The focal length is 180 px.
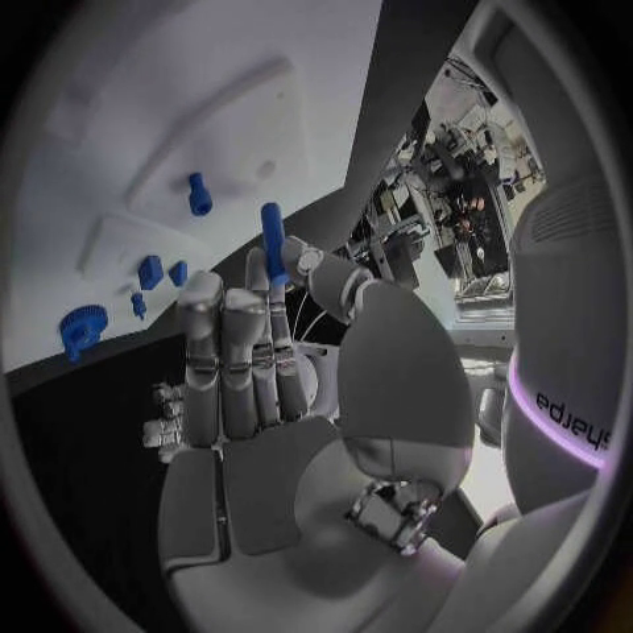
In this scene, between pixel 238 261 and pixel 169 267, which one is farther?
pixel 238 261

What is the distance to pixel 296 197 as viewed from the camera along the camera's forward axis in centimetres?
18.0

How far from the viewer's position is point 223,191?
0.364 feet

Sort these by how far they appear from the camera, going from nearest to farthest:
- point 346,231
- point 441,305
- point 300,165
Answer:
1. point 300,165
2. point 346,231
3. point 441,305

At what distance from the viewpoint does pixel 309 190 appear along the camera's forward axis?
181 millimetres

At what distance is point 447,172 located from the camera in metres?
1.576

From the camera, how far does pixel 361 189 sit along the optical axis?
0.247 metres

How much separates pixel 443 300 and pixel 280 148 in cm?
419.4

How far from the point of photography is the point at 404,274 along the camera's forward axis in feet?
3.845

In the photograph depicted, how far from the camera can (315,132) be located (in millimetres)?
105

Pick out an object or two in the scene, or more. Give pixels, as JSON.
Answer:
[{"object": "blue peg", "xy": [273, 239]}]

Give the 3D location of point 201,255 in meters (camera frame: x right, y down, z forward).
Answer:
(-0.126, -0.054, 0.171)

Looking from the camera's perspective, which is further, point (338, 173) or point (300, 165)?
point (338, 173)

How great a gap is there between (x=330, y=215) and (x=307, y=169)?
0.152 meters

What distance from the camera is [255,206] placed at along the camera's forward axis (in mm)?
154

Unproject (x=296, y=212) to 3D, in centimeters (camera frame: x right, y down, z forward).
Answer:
(-2.3, -10.8, 22.0)

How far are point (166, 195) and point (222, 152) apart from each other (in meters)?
0.041

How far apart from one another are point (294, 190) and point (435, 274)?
3866 millimetres
